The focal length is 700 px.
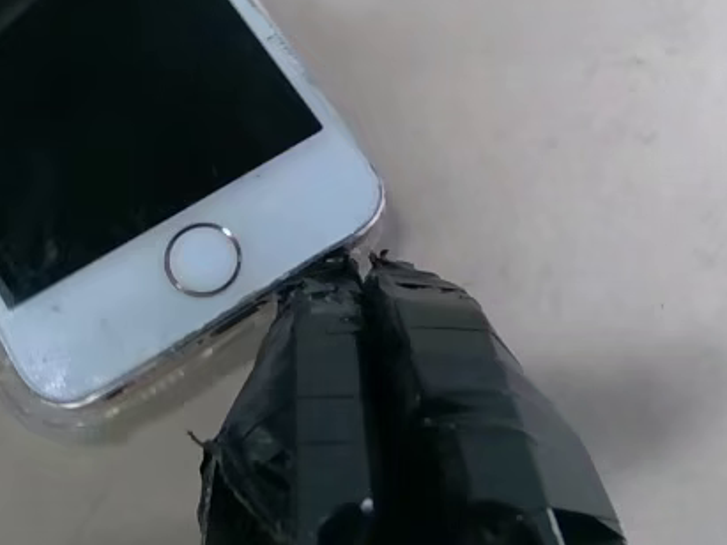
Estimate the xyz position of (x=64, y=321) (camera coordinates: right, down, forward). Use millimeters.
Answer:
(-39, 6, 89)

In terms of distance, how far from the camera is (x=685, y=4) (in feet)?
0.414

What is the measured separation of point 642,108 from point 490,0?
0.031 m

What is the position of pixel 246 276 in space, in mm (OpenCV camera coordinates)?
(-16, 1, 95)

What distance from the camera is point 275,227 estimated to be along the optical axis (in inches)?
3.82

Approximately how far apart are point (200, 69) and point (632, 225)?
70 mm

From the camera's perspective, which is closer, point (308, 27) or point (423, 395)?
point (423, 395)

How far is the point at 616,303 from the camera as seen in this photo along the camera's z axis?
0.358ft

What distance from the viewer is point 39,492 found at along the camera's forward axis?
8.9 cm

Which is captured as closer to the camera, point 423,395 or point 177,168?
point 423,395

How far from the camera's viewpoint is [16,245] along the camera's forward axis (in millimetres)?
90

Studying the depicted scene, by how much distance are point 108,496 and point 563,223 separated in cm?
7.6

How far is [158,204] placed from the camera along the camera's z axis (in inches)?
3.71

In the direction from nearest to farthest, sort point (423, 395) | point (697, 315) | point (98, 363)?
point (423, 395), point (98, 363), point (697, 315)

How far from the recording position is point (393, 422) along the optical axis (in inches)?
2.70

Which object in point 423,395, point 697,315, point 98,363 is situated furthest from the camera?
point 697,315

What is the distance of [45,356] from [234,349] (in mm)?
25

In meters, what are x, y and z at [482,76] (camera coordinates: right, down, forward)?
(0.019, -0.032, 0.115)

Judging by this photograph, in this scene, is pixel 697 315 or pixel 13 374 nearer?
pixel 13 374

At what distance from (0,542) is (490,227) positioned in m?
0.081

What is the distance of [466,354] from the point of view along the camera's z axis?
70 mm

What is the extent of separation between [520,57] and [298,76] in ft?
0.127

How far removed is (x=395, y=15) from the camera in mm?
116
